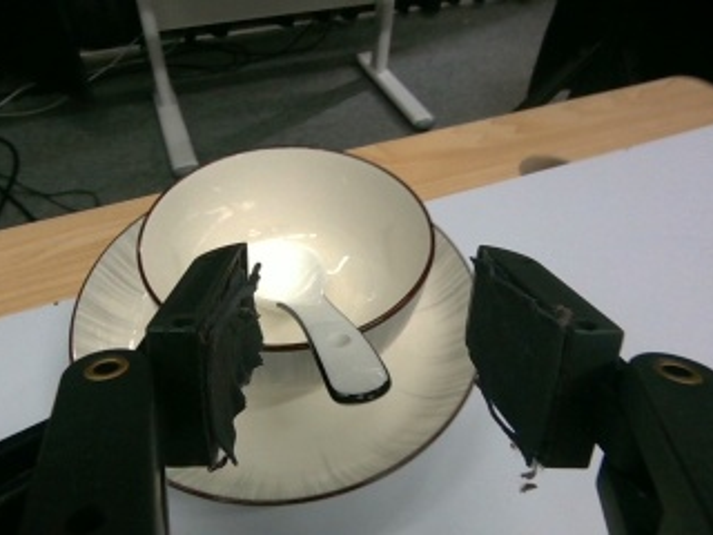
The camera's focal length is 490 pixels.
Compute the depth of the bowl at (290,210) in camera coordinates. 0.231 m.
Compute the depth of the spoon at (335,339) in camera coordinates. 0.141 m.
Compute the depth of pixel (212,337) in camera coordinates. 0.074 m.
